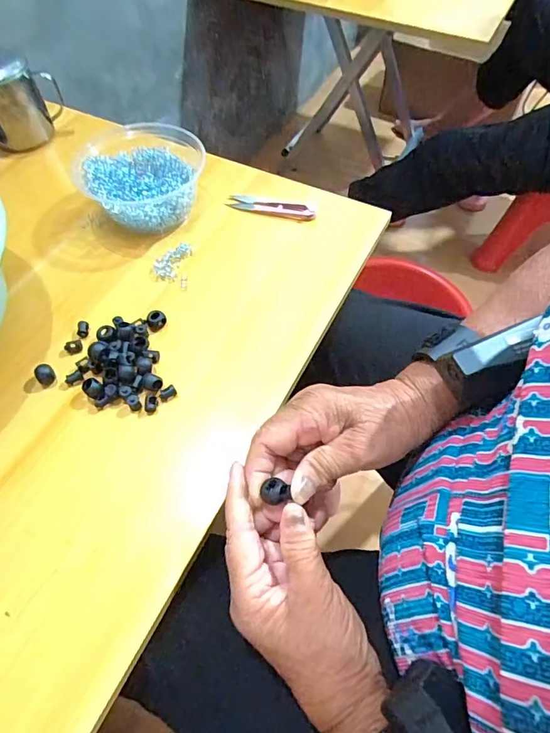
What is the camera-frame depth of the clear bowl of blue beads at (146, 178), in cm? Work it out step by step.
Edge pixels: (72, 170), (203, 169)
Actual span across the view ≈ 14.3 cm
Span in pixels = √((203 - 72)² + (170 - 169)²) = 131 px
Focal length ≈ 430 px
Depth = focal length × actual span / span in pixels = 430 × 14.3 / 131 = 46.9 cm
